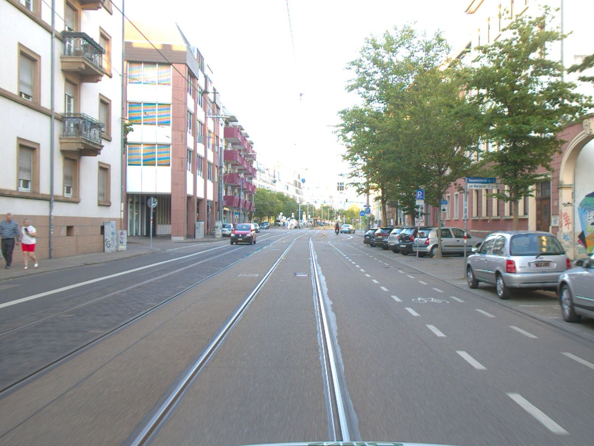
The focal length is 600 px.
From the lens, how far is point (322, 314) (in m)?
10.1

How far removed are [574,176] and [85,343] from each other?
901 inches

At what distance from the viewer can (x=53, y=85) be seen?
2447 centimetres

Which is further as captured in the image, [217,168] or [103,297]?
[217,168]

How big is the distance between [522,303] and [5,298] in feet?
35.2

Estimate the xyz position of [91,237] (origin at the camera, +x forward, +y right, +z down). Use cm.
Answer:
(2894, -976, 66)

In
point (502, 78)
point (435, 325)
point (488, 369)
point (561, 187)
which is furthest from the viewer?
point (561, 187)

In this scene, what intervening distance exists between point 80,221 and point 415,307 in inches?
797

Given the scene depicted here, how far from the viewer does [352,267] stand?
21277mm

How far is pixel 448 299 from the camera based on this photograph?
12.7 m

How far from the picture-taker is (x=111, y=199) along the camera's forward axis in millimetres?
31704

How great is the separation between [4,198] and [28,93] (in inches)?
174

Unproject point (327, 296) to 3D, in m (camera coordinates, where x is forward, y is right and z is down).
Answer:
(12.71, 0.66, 1.49)

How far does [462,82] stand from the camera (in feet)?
57.3

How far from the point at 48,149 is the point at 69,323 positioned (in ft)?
54.5

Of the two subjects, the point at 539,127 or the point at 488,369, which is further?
the point at 539,127

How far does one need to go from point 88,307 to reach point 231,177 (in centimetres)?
6591

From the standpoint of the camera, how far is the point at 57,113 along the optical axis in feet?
81.9

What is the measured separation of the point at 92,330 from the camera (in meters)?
8.83

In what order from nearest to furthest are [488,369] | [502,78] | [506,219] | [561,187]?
[488,369] → [502,78] → [561,187] → [506,219]

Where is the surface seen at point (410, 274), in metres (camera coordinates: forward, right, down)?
(19.36, 3.69, 1.60)

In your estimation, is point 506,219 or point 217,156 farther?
point 217,156

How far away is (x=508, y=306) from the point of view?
463 inches
